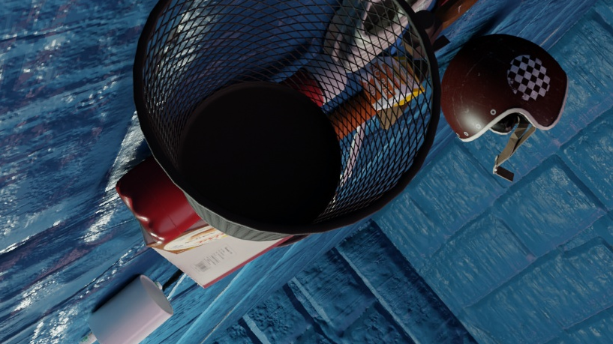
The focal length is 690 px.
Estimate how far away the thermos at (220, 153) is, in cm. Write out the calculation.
Opposite edges: (117, 191), (338, 140)
True size across the view ≈ 21.3 cm
Size in pixels = √((338 - 117)² + (191 - 140)²) = 227 px
Distance = focal length · true size / size in pixels = 690 · 21.3 / 227 = 64.7 cm
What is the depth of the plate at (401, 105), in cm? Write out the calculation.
Opposite edges: (407, 58), (385, 129)
True size across the view ≈ 11.4 cm
Size in pixels = √((407 - 385)² + (129 - 58)²) = 74 px
Distance = focal length · true size / size in pixels = 690 · 11.4 / 74 = 106.3 cm
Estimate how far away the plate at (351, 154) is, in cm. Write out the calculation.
Opposite edges: (362, 122), (343, 185)
True size across the view ≈ 10.9 cm
Size in pixels = √((362 - 343)² + (185 - 122)²) = 66 px
Distance = focal length · true size / size in pixels = 690 · 10.9 / 66 = 114.0 cm
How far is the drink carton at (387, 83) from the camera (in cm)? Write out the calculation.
Opposite edges: (363, 90), (412, 66)
True size across the view ≈ 7.4 cm
Size in pixels = √((412 - 363)² + (90 - 66)²) = 55 px
Distance = focal length · true size / size in pixels = 690 · 7.4 / 55 = 92.8 cm
